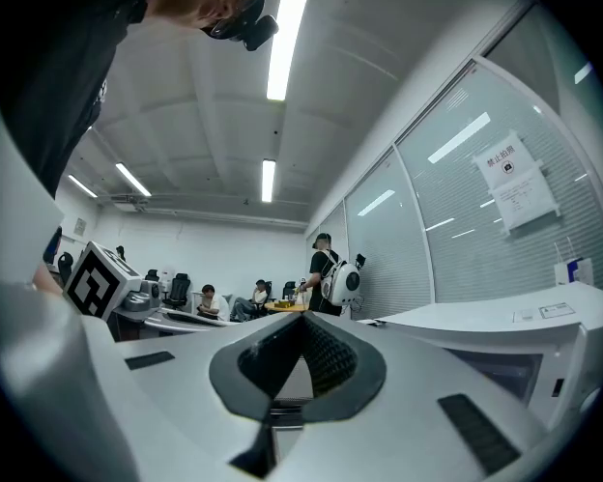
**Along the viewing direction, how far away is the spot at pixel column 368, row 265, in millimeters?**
1438 mm.

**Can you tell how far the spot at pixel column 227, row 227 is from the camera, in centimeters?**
367.8 cm.

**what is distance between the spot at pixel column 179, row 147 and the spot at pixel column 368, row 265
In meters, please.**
4.062 m.

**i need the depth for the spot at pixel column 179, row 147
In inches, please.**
88.4 in.

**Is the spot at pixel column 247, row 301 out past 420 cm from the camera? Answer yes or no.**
No.

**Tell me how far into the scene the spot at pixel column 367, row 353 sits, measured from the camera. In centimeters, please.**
5.9 cm.

